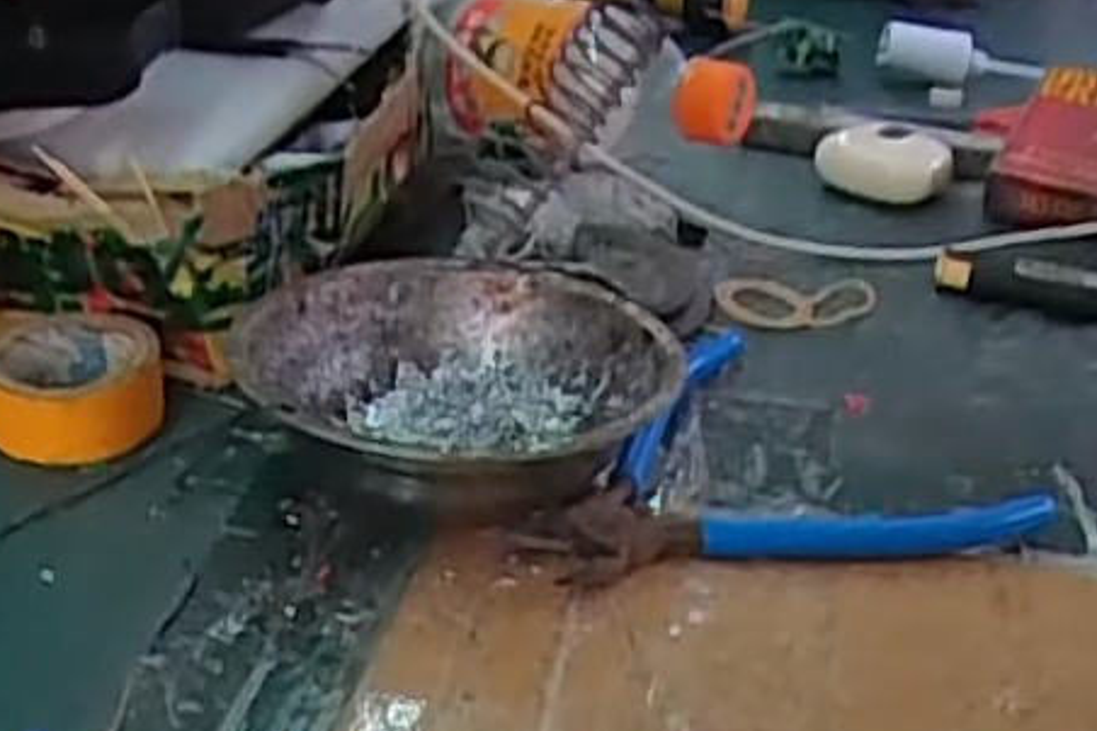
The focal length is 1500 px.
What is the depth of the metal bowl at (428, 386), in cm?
43.8
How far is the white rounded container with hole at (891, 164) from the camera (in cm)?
64.1
